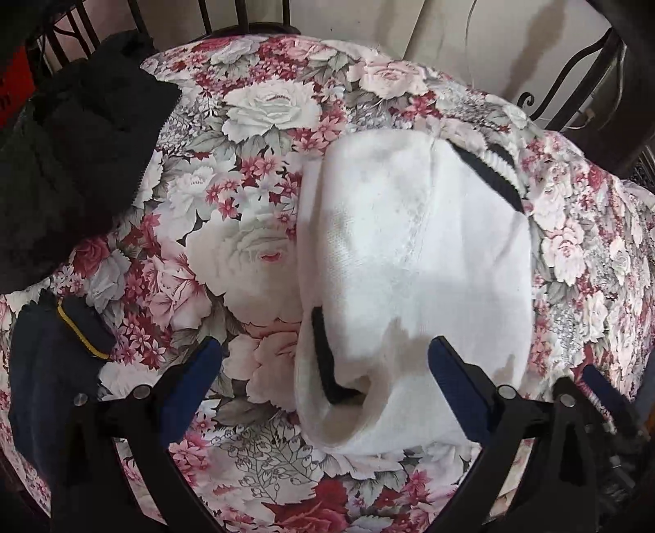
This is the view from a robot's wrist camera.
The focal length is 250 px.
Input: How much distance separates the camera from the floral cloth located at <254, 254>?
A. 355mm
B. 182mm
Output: B. 182mm
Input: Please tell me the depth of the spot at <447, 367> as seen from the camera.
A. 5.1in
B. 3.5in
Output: B. 3.5in
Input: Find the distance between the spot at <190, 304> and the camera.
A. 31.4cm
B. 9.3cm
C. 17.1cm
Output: C. 17.1cm
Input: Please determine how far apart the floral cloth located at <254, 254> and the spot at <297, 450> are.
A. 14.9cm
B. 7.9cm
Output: A. 14.9cm
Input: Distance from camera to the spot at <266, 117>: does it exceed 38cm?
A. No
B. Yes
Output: A. No
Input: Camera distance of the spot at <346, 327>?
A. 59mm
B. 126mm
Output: B. 126mm
